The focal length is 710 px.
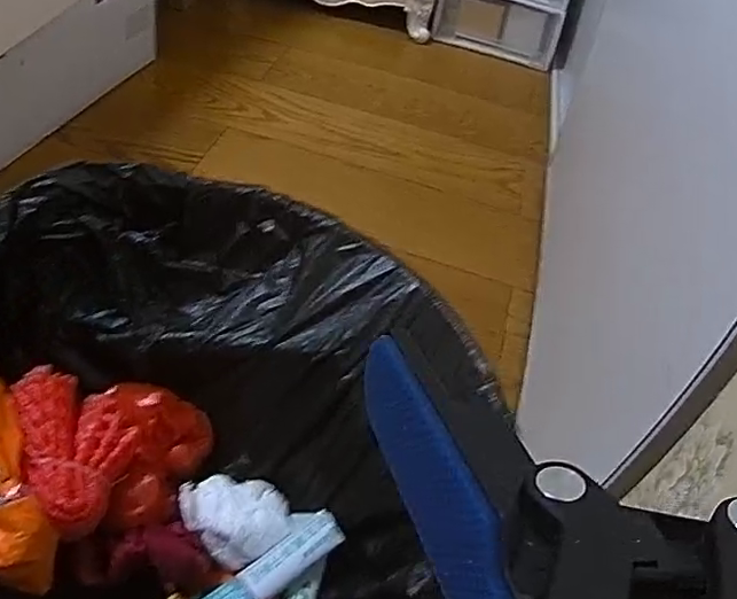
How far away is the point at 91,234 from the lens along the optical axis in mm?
305

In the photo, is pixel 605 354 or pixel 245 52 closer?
pixel 605 354

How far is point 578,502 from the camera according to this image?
83mm

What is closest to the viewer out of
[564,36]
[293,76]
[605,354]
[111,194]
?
[111,194]

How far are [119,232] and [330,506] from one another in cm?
16.1

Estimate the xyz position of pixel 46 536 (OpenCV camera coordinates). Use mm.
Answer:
(-116, 97, 243)

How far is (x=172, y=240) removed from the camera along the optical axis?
332mm

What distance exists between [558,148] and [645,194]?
675mm

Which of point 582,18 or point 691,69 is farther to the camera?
point 582,18

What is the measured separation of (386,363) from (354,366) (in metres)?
0.195

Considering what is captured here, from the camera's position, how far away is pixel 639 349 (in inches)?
23.08

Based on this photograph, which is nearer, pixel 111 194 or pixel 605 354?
pixel 111 194

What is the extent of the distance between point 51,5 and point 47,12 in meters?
0.014

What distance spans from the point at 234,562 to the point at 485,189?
1.114 metres

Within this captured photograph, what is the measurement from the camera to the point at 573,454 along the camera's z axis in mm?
659

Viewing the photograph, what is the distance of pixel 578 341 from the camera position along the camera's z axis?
0.805 metres

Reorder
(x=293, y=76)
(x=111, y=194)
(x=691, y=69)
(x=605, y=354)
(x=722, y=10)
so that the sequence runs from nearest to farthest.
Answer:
(x=111, y=194), (x=722, y=10), (x=691, y=69), (x=605, y=354), (x=293, y=76)

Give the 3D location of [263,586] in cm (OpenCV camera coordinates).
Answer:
(-3.7, 12.2, 28.1)

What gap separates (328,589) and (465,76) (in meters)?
1.479

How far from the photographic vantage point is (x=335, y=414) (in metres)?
0.314

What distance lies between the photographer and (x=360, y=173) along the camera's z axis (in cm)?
129.1

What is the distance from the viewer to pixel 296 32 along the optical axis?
161.3cm

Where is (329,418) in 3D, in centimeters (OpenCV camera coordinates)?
(-1.6, 5.3, 31.4)
